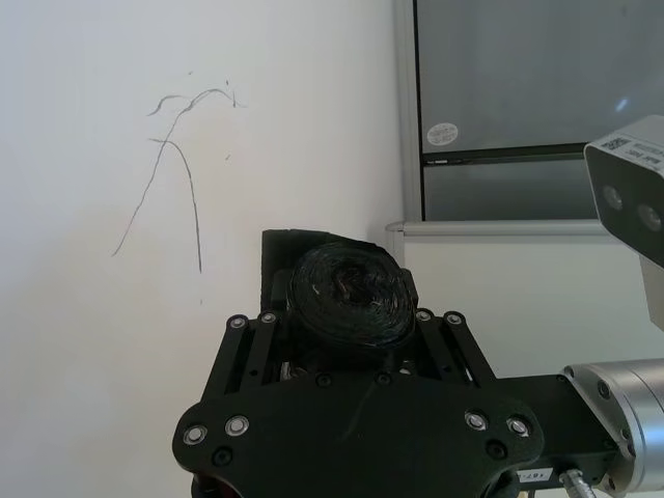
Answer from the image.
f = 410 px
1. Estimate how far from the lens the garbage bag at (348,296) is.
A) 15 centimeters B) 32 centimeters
A
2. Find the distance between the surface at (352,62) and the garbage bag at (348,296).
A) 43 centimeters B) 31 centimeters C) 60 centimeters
C
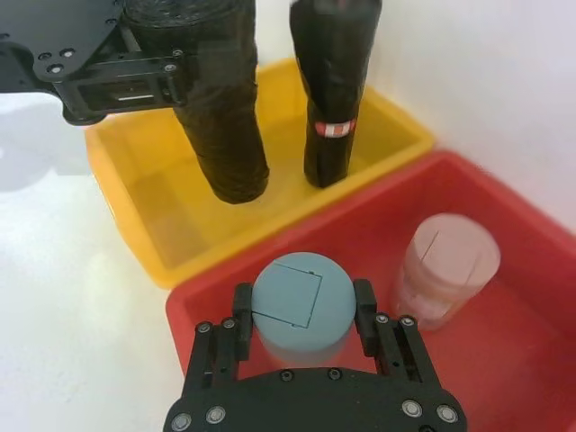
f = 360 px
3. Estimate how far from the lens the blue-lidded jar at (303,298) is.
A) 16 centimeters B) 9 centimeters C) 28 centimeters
A
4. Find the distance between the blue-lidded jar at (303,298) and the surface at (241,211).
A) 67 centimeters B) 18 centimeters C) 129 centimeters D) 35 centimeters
B
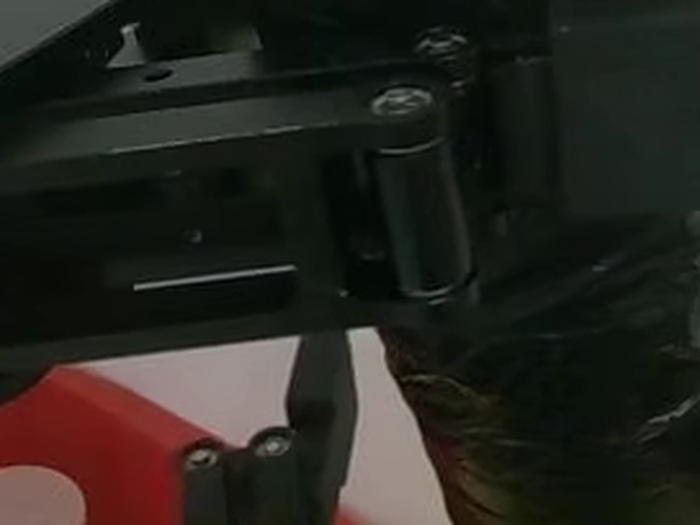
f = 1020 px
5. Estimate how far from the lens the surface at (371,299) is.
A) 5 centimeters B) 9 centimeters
B
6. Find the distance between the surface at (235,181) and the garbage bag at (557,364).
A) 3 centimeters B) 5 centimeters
B
